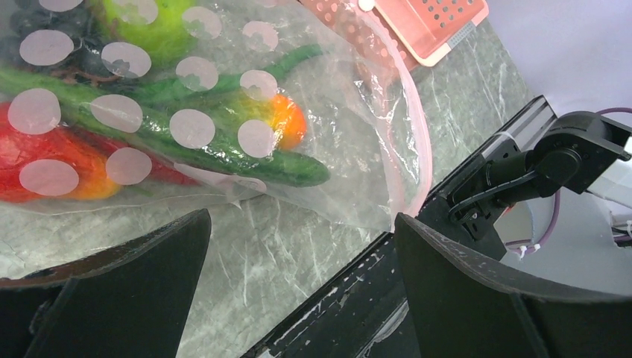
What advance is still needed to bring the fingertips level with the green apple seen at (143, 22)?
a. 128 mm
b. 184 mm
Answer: a. 128 mm
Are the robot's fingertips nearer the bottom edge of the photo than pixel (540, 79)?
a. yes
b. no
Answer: a. yes
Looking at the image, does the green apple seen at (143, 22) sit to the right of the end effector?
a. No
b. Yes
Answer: a. No
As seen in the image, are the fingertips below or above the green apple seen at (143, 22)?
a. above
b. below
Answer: b. below
